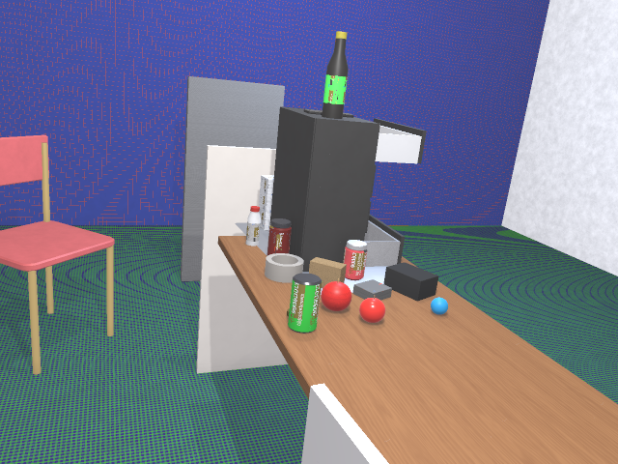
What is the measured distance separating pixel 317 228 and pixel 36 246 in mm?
1252

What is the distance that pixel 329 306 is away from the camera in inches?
50.29

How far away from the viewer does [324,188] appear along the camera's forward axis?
4.852 ft

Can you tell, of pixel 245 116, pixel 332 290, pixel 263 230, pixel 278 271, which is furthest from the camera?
pixel 245 116

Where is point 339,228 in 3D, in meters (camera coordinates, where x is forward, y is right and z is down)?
(1.532, 0.089, -0.010)

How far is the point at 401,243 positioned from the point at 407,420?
31.09 inches

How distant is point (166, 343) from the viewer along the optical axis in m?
2.375

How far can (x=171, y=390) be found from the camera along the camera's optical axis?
2.044 metres

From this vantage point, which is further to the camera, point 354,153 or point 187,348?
point 187,348

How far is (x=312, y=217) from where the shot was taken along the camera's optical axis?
149.3 centimetres

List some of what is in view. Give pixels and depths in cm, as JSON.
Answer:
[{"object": "box", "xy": [372, 289], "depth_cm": 139.2}, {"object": "bottle", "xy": [253, 226], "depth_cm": 170.2}]

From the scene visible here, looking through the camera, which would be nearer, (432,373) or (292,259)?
(432,373)

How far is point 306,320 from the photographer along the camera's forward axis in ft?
3.809

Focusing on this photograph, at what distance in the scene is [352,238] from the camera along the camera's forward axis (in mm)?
1556

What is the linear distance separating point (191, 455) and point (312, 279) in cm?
92.1

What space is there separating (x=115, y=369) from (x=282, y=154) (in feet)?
3.797

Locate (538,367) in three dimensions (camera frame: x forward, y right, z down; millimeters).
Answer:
(1131, 497, 294)

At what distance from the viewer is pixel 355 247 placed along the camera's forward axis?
1484 mm
